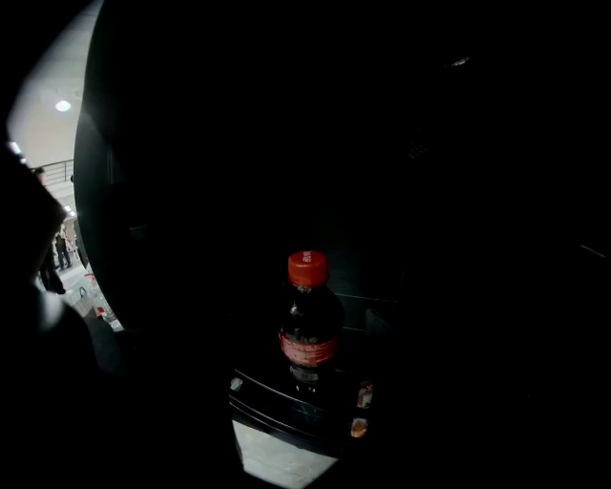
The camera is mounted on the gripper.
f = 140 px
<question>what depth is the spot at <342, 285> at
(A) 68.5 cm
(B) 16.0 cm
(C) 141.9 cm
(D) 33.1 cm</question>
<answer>(D)</answer>
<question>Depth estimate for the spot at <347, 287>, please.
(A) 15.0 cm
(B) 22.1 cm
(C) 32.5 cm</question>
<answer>(C)</answer>
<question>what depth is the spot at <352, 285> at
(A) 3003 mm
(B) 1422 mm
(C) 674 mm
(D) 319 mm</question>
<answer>(D)</answer>
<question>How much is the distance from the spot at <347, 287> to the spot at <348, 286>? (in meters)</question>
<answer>0.003 m</answer>
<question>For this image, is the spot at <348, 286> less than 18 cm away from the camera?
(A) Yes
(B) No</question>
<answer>(B)</answer>
